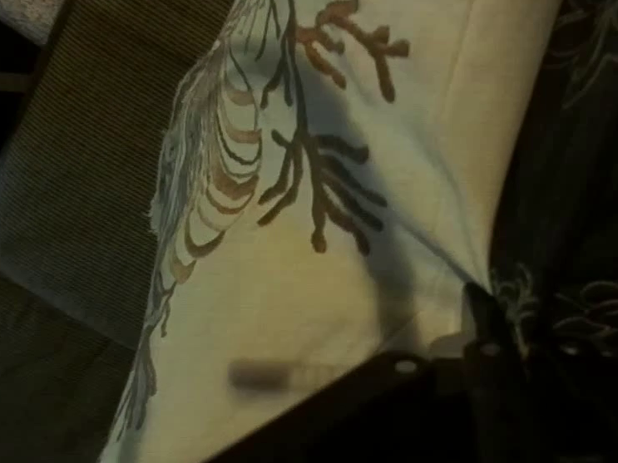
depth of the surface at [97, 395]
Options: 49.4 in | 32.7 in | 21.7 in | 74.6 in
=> 32.7 in
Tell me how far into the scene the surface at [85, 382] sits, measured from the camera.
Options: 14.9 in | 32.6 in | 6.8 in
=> 32.6 in
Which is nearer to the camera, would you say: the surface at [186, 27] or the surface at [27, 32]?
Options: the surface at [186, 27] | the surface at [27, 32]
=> the surface at [186, 27]
